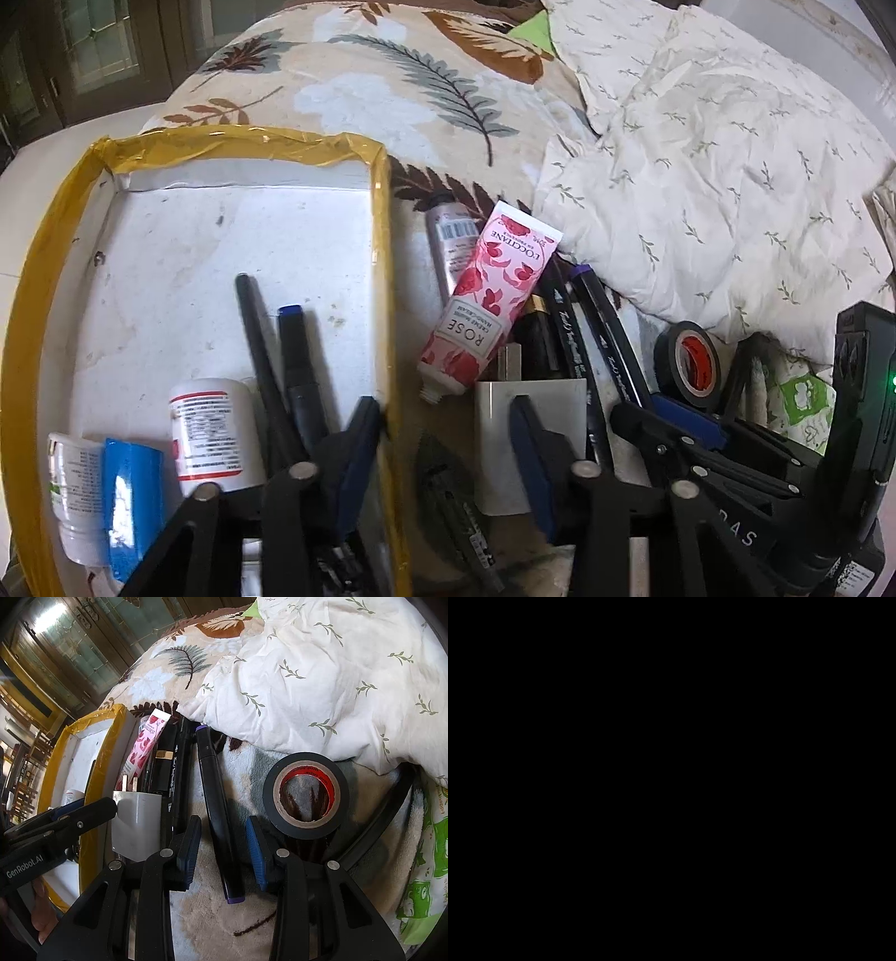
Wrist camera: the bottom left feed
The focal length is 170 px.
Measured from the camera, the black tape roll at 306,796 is 11 centimetres away.
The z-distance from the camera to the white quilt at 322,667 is 9 centimetres.
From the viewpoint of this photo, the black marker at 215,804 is 12 centimetres away.
